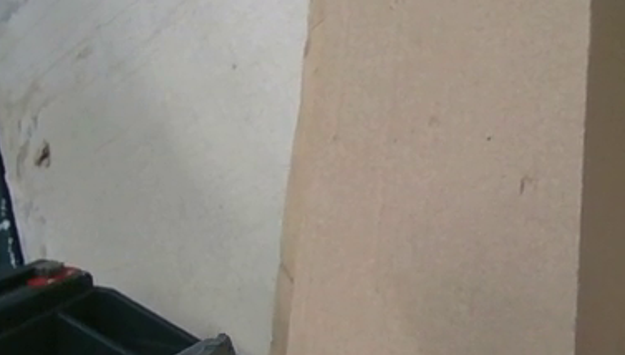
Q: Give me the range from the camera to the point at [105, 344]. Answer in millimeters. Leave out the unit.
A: 251
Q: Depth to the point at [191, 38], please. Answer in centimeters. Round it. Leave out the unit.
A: 38
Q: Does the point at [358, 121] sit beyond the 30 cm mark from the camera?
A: nope
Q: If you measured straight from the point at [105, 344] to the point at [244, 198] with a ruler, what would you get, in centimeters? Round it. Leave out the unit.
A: 9
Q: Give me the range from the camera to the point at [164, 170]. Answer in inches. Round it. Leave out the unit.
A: 14
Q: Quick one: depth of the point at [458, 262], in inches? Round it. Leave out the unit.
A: 7
